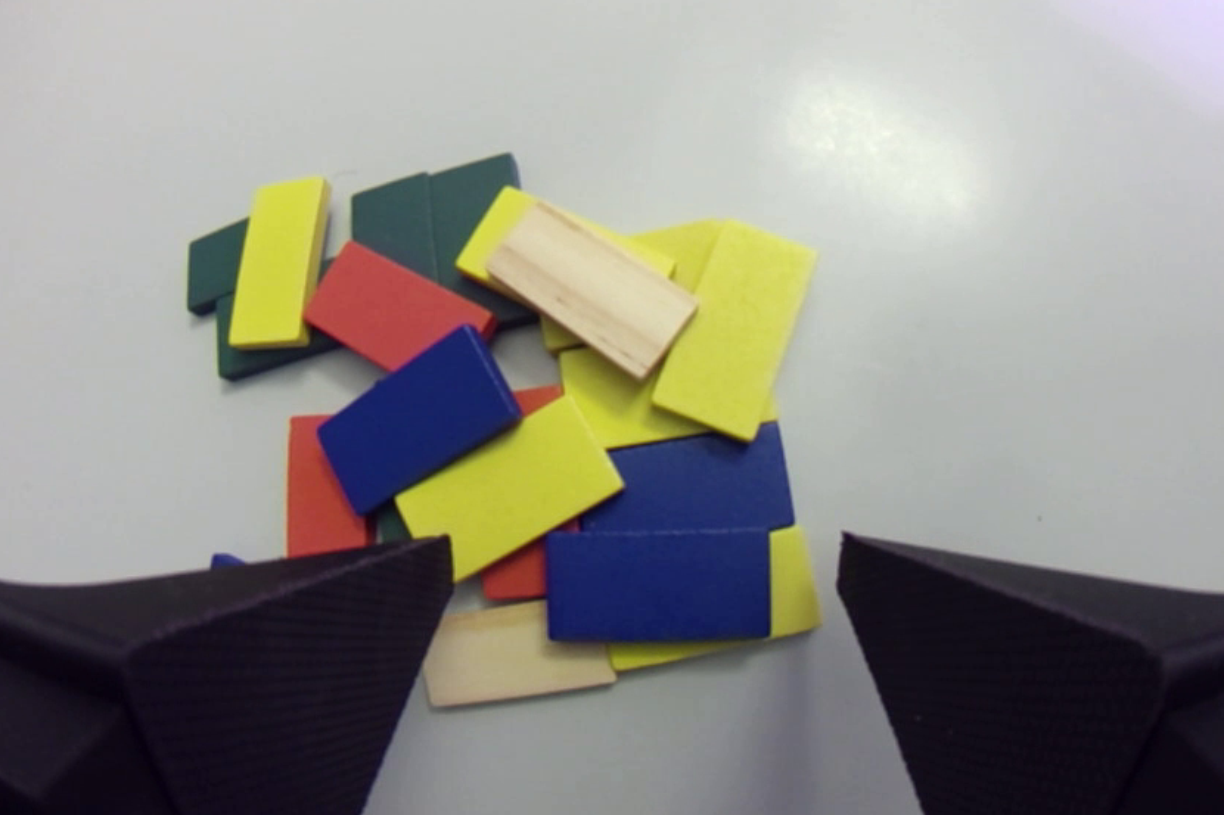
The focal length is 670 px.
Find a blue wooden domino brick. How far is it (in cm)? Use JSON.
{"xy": [659, 584], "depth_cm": 12.2}
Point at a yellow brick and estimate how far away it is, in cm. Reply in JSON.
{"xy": [279, 267], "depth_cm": 14.0}
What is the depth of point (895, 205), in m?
0.146
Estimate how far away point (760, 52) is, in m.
0.157
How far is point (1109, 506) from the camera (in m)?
0.127
